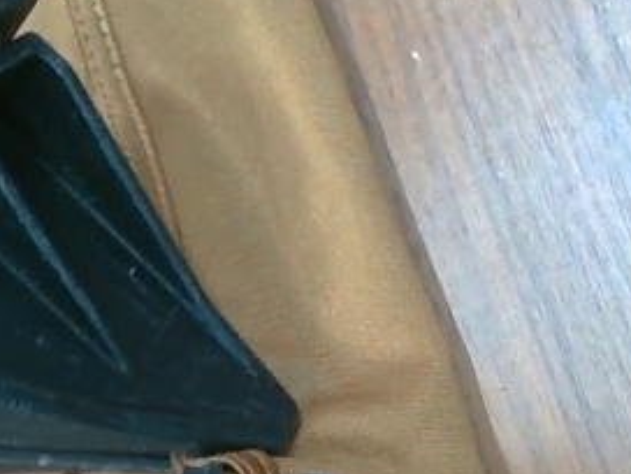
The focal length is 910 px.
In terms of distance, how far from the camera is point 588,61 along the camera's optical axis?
0.656ft

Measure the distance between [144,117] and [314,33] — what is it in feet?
0.140

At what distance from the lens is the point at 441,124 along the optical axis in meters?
0.208

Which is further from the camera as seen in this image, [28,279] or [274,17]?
[274,17]

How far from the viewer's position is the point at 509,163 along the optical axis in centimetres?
20.1

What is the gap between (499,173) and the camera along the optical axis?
0.202 m

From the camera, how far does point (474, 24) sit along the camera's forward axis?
210mm

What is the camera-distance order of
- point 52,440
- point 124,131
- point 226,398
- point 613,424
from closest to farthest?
point 52,440 < point 226,398 < point 613,424 < point 124,131

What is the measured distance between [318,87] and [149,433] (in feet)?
0.312

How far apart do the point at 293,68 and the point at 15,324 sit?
0.322ft

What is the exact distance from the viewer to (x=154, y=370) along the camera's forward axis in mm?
146

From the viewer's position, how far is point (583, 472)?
184mm

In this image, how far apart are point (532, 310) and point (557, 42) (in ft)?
0.192

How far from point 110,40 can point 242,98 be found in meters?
0.033

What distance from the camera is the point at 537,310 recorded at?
0.634 feet

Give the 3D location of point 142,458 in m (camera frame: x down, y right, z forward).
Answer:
(0.037, -0.029, 0.146)

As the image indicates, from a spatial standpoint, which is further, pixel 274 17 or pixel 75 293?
pixel 274 17

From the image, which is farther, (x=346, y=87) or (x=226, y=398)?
(x=346, y=87)

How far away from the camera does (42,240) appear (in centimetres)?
13.7

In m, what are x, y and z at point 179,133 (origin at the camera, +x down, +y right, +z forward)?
(-0.023, -0.031, 0.209)

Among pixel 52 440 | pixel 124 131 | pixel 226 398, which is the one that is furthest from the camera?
pixel 124 131

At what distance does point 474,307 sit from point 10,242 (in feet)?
0.337

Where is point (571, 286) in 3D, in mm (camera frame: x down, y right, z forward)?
(11, 54, 192)
